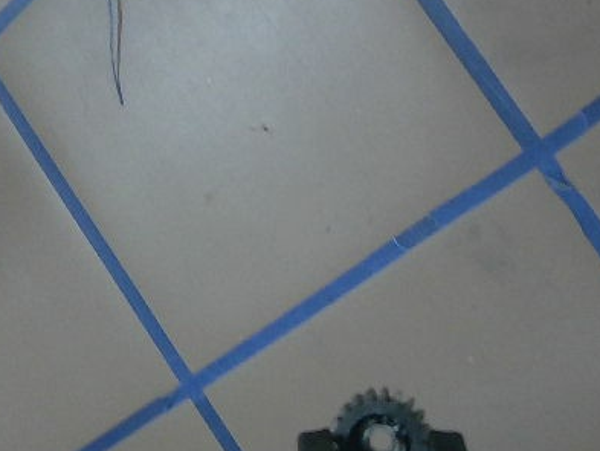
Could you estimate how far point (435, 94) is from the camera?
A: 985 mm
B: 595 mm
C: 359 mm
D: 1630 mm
C: 359 mm
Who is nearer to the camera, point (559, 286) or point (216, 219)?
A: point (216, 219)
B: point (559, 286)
B: point (559, 286)
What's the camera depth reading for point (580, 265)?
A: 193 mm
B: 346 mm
B: 346 mm
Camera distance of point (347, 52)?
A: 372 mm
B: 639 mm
A: 372 mm
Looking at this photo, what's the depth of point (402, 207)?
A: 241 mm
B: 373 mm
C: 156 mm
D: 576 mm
B: 373 mm
